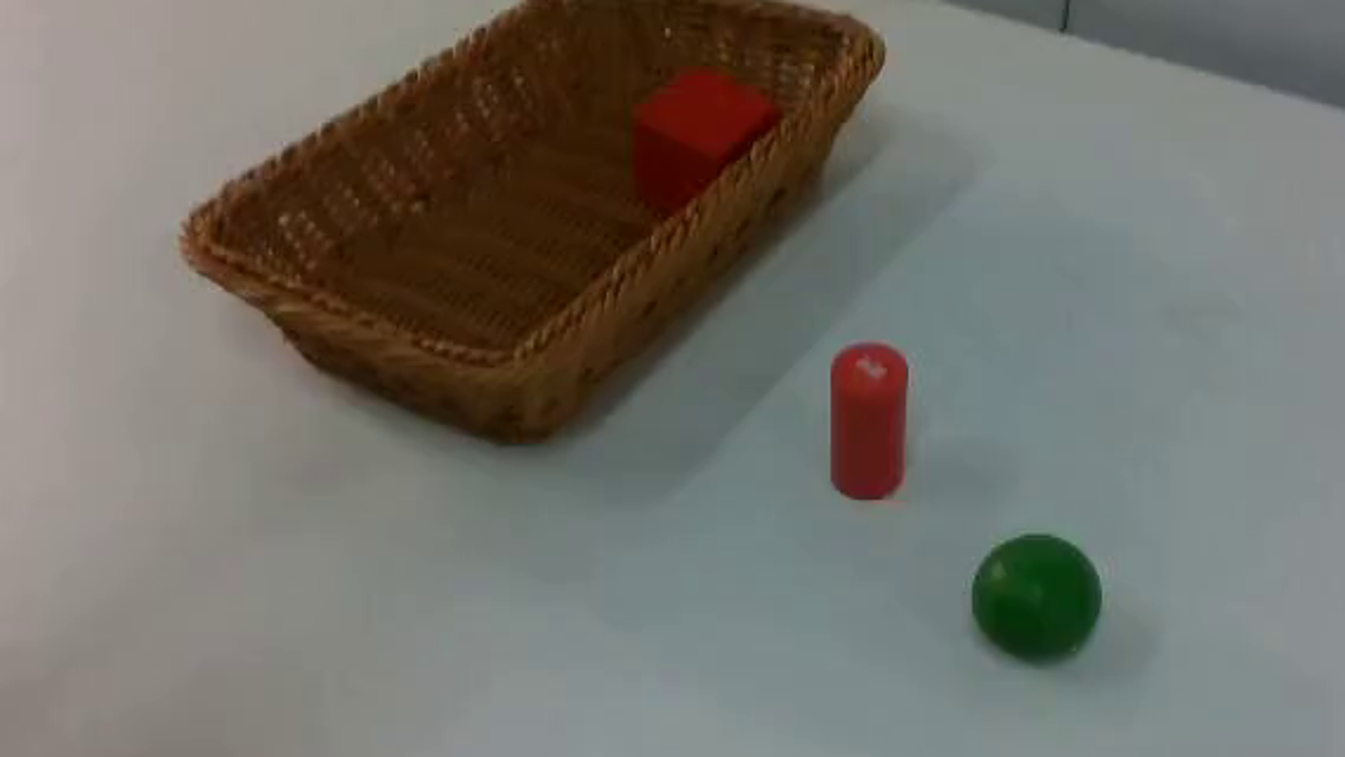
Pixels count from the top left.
<question>With y measured upward from the image's bottom edge, which of the cylinder near (867,418) or the ball comes first when sorting by y descending?</question>
<answer>The cylinder</answer>
<question>If the cylinder near (867,418) were laid flat and centered on top of the basket near (355,333), would it overhang the edges?</question>
<answer>No</answer>
<question>From a fixed spot the same distance from both, which of the basket near (355,333) or the ball would need less zoom to fill the frame?</question>
<answer>The basket</answer>
<question>Using screen coordinates where y increases downward, is the dy needed to move a cursor from the cylinder near (867,418) to the ball positive or negative?</question>
<answer>Positive</answer>
